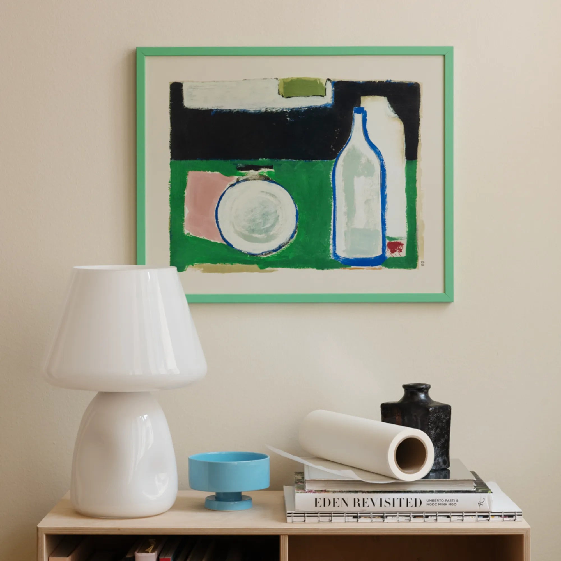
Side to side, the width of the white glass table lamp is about 0.25m.
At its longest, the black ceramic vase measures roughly 0.16m.
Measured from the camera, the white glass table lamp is 1.61m away.
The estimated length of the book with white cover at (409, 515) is 0.38m.
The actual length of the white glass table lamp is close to 0.41m.
